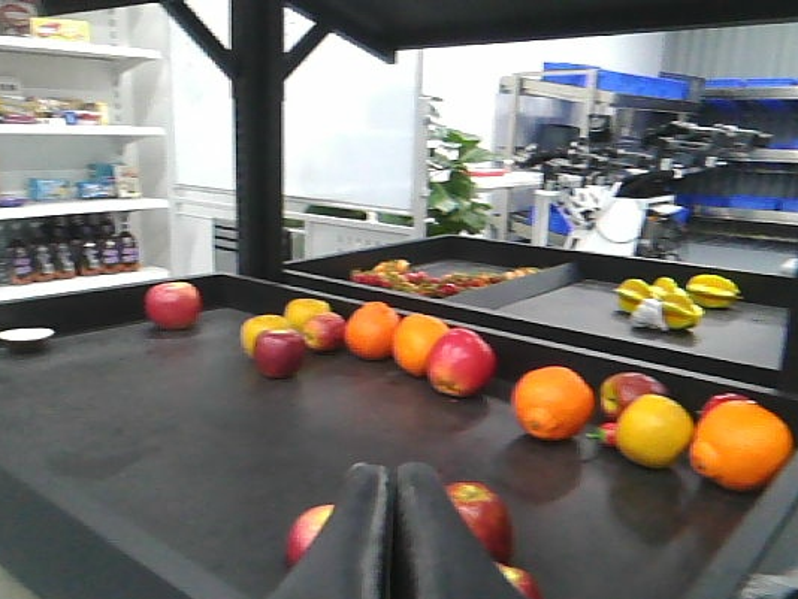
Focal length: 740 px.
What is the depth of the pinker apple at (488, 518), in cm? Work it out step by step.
Physical size ≈ 6.6 cm
Endpoints: (463, 481), (510, 552)
Size in the image = √((510 − 463)² + (552 − 481)²) = 85 px
Distance = focal length × physical size ÷ size in the image = 740 × 6.6 ÷ 85 = 57.5 cm
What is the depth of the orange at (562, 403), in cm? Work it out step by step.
Physical size ≈ 9.6 cm
Endpoints: (511, 403), (594, 403)
Size in the image = 594 − 511 = 83 px
Distance = focal length × physical size ÷ size in the image = 740 × 9.6 ÷ 83 = 85.6 cm
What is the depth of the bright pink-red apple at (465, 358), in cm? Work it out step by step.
Physical size ≈ 9.4 cm
Endpoints: (435, 389), (483, 341)
Size in the image = √((483 − 435)² + (389 − 341)²) = 68 px
Distance = focal length × physical size ÷ size in the image = 740 × 9.4 ÷ 68 = 102.3 cm
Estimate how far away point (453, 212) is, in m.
2.879
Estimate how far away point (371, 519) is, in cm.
9.7
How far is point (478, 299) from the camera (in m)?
1.519
